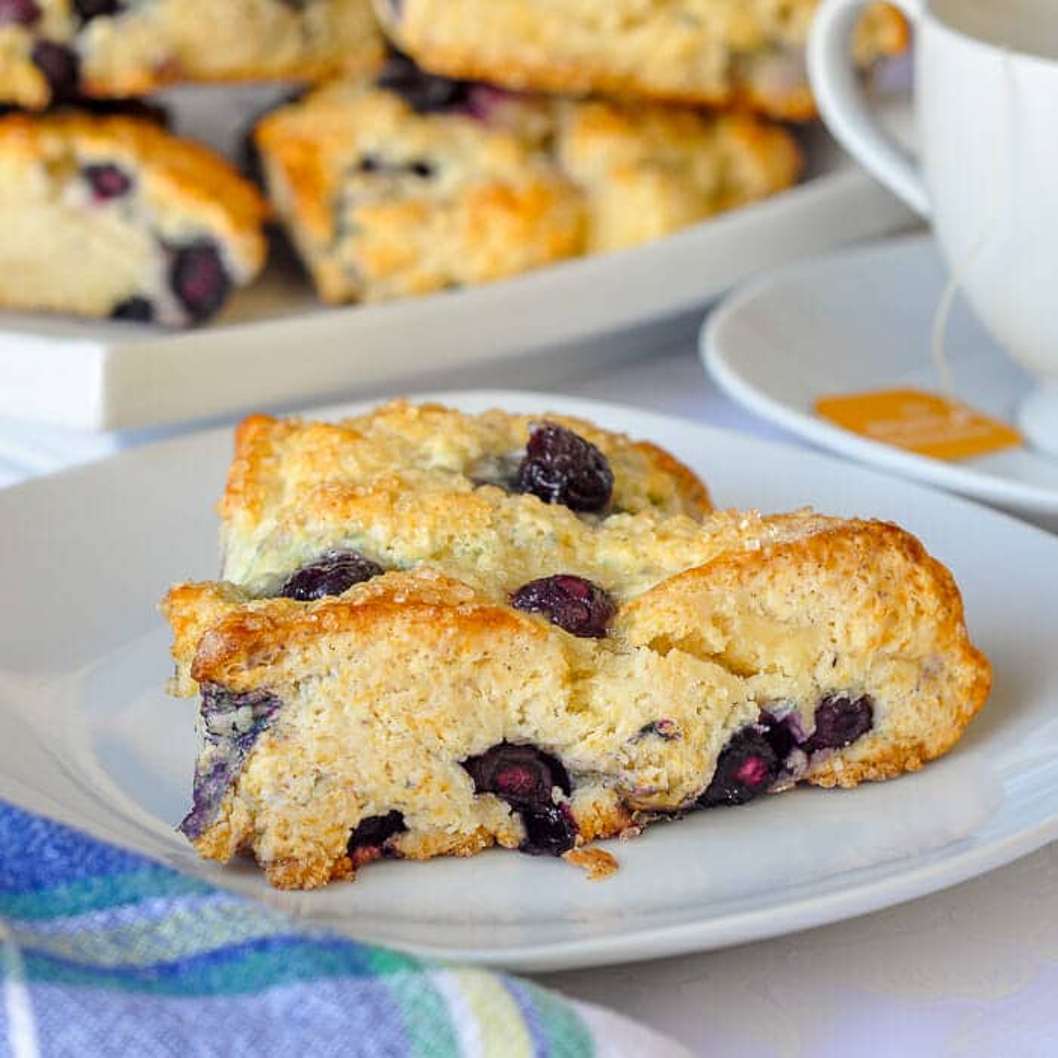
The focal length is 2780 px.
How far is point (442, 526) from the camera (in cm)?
34.9
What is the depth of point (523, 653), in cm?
32.6
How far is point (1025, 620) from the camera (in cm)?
37.9
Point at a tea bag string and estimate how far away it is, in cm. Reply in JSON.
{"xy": [981, 239], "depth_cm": 44.8}
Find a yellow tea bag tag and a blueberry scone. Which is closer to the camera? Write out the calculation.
Yellow tea bag tag: at (919, 423), depth ≈ 46.5 cm
Blueberry scone: at (532, 647), depth ≈ 32.6 cm
Compare the depths: 32.6 < 46.5
Closer to the camera: blueberry scone
